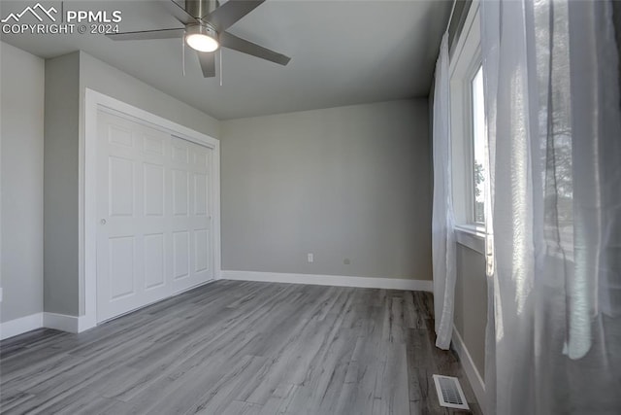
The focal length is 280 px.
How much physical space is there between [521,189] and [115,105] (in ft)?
10.9

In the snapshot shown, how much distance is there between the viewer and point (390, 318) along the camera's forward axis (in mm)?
2676

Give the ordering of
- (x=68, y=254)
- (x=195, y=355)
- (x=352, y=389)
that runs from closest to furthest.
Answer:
(x=352, y=389) → (x=195, y=355) → (x=68, y=254)

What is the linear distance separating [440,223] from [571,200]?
1634 millimetres

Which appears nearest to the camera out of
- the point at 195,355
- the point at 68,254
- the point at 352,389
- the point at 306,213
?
the point at 352,389

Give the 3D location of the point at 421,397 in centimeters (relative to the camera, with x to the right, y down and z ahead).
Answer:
(60, 103, 153)

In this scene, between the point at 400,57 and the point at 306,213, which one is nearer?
the point at 400,57

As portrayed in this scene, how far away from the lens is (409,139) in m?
3.67

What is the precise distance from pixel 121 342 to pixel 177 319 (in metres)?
0.53

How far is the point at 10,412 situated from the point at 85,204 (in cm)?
155

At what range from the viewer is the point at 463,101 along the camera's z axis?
2236 millimetres

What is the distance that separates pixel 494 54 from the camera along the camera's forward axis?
1.00 m

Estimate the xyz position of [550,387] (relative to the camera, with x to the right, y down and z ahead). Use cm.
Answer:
(54, 40, 63)

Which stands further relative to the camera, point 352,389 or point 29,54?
point 29,54

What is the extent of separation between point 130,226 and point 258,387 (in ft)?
7.30

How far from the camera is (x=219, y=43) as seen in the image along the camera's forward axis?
1.94m

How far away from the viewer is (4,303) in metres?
2.32

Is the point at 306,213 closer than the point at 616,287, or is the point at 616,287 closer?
the point at 616,287

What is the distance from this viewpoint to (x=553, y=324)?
0.65 m

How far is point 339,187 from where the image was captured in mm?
3922

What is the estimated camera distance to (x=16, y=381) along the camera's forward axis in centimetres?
171

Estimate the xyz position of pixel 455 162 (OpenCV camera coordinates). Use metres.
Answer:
(1.15, -0.35, 2.24)

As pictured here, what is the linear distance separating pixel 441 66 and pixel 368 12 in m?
0.67
